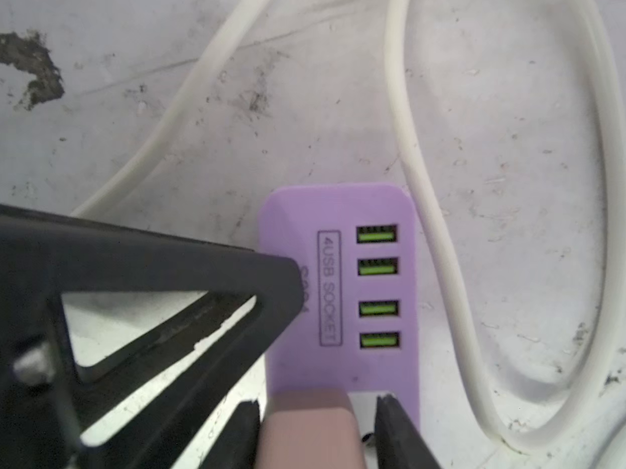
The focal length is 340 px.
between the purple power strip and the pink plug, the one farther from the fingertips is the purple power strip.
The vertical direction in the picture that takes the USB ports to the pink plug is down.
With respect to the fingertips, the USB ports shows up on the right side of the frame.
